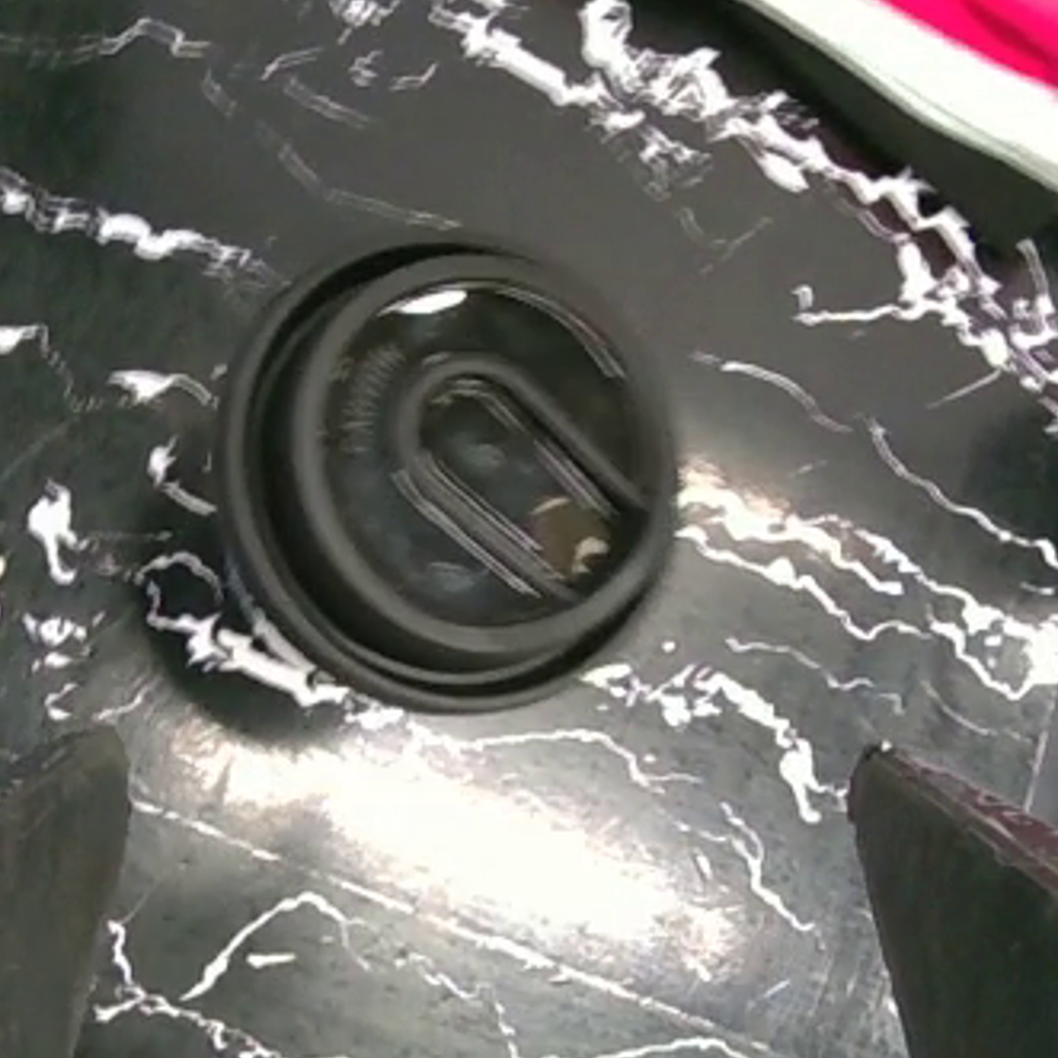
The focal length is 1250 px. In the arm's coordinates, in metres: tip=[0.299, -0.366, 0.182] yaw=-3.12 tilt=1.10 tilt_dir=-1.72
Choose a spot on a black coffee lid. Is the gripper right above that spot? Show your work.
Black coffee lid: pixel (449, 513)
Spot straight below the gripper: (282, 821)
Error right in the image ≈ 0.008 m
Error up in the image ≈ 0.049 m
Image right, in the arm's axes = (cos(yaw), sin(yaw)) = (cos(-3.12), sin(-3.12)) = (-1.000, -0.022)
Image up, in the arm's axes = (-sin(yaw), cos(yaw)) = (0.022, -1.000)
Move = error right × image right + error up × image up = 0.008 × (-1.000, -0.022) + 0.049 × (0.022, -1.000) = (-0.007, -0.049) m
Goal = tip + move = (0.299, -0.366) + (-0.007, -0.049) = (0.292, -0.415) m
Length of the move = √((-0.007)² + (-0.049)²) = 0.049 m
Lined up (within 0.02 m)? 0.049 ≥ 0.02, so no
